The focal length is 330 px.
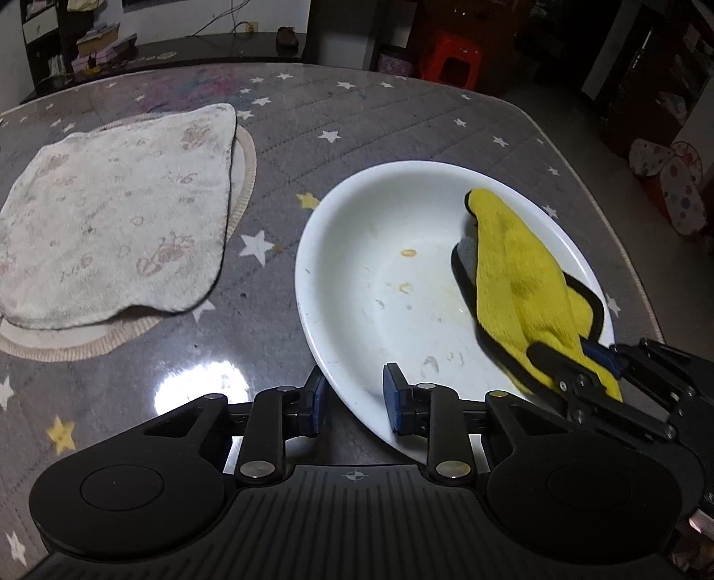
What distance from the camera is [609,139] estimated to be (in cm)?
244.3

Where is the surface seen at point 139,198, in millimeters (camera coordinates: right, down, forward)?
(-190, -84, 241)

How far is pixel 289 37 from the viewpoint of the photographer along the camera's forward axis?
1.387 meters

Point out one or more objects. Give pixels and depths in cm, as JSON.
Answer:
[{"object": "white bowl", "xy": [357, 286], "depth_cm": 20.7}, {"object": "pale patterned towel", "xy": [116, 214], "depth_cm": 22.9}, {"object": "counter", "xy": [402, 116], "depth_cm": 37.4}]

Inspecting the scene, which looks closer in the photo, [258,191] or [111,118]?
[258,191]

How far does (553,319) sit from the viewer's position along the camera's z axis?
18.0 centimetres

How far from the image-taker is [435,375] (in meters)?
0.193

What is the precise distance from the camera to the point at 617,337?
241 millimetres

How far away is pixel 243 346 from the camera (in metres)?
0.188

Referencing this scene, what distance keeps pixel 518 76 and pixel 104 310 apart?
4.330 meters

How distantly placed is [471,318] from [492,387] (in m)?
0.050

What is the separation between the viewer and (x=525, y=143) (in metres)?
0.409

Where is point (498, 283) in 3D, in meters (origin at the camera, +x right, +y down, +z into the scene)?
(0.091, -0.007, 0.199)

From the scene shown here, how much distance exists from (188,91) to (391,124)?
28.3 cm

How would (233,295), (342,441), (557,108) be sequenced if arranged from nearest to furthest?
(342,441) < (233,295) < (557,108)

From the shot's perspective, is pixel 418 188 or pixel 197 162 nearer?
pixel 418 188

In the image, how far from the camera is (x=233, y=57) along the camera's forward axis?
1.292 m

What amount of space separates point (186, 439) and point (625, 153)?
155.01 inches
